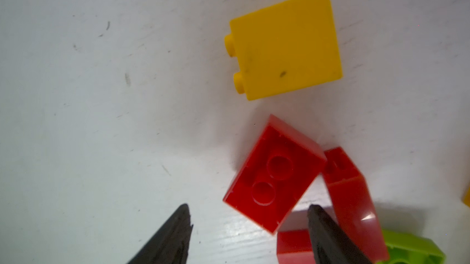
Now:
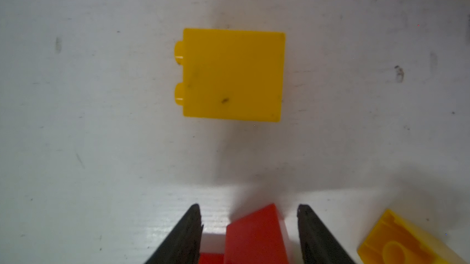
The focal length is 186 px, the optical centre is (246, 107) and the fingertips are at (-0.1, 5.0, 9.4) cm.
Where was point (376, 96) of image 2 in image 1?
[444, 23]
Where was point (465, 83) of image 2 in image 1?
out of view
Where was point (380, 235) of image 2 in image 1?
out of view
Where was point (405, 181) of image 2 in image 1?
out of view
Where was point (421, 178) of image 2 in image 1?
out of view
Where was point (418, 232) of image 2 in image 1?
out of view
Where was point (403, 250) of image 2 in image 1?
out of view
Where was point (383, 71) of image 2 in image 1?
out of view
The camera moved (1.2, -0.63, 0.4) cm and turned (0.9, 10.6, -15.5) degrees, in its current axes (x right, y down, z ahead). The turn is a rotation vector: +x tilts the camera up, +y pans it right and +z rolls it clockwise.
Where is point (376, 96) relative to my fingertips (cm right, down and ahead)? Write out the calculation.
Match in image 1: (444, 23)
Lens distortion: small
Without the rotation = (444, 23) rotated by (-0.9, -10.6, 15.5) degrees = (393, 82)
Disparity in x = 393 − 376 = 17 px
Pixels from centre = 393 − 246 = 147 px
Depth = (focal length × move right − pixels from centre × move ahead) / disparity = (186 × 1.2 − 147 × 0.4) / 17 = (223.2 − 58.8) / 17 = 164.4 / 17 = 9.7 cm
Right of the camera = (x − centre x) × depth / focal length = (376 − 246) × 9.7 / 186 = 6.8 cm
Down from the camera = (y − centre y) × depth / focal length = (96 − 107) × 9.7 / 186 = -0.6 cm
From the fingertips = (right, down, depth) − fingertips = (6.8, -0.6, 9.7) − (-0.1, 5.0, 9.4) = (6.9, -5.6, 0.3) cm
Is that point where the fingertips would close? no
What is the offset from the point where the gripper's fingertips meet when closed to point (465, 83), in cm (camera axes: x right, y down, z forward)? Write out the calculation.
Match in image 1: out of view, so can't triangulate
Estimated depth ≈ 9.8 cm
Right of the camera = (x − centre x) × depth / focal length = (465 − 246) × 9.8 / 186 = 11.5 cm
Down from the camera = (y − centre y) × depth / focal length = (83 − 107) × 9.8 / 186 = -1.3 cm
From the fingertips = (right, down, depth) − fingertips = (11.5, -1.3, 9.8) − (-0.1, 5.0, 9.4) = (11.6, -6.3, 0.4) cm
Is that point where the fingertips would close? no
